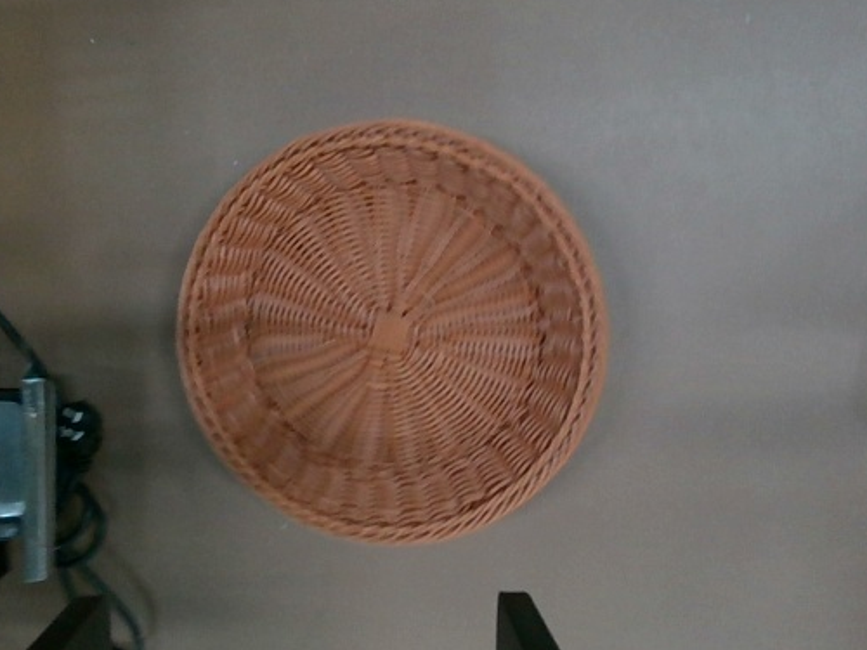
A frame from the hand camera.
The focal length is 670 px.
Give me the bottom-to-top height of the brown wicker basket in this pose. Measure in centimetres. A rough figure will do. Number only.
6

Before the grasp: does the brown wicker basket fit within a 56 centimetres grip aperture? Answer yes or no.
Yes

